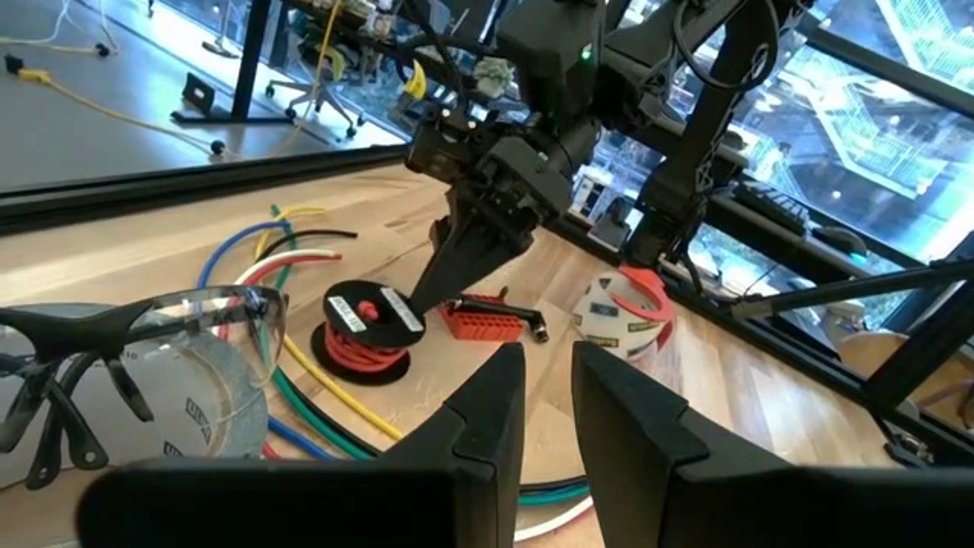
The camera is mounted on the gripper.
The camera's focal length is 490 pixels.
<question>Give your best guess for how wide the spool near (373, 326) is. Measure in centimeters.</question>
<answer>5.1 centimeters</answer>
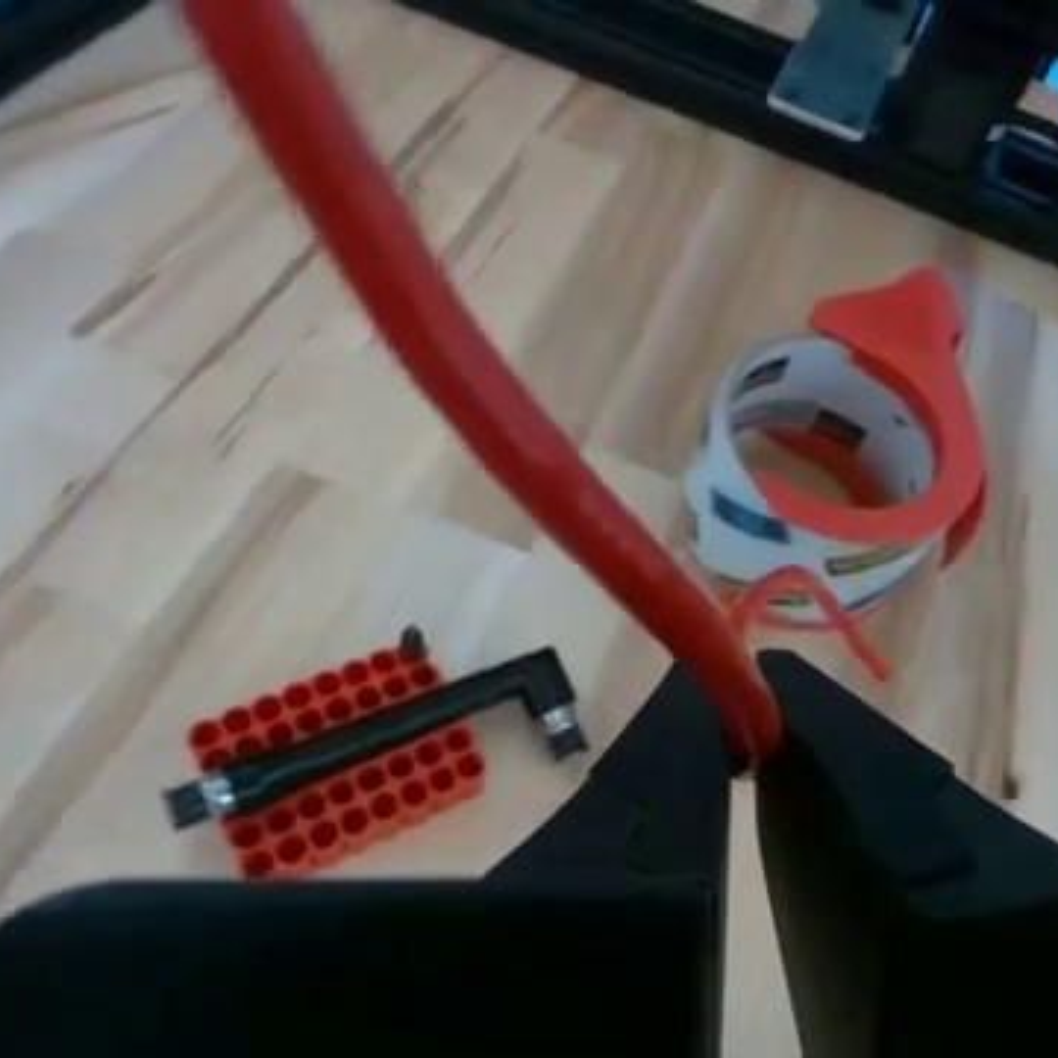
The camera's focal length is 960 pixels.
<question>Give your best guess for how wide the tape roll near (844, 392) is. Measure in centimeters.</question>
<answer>9.2 centimeters</answer>
